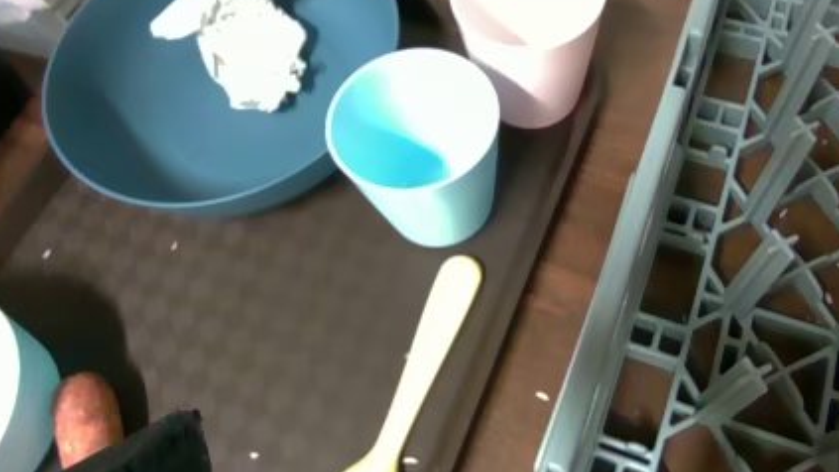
**Question:** If you stood in front of the camera looking at it, would the small bowl seen at (175, 153) be on your left? Format: JSON
**Answer:** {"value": "no"}

**Question:** Is the small bowl seen at (175, 153) closer to the left or right edge of the photo? Format: JSON
**Answer:** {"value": "left"}

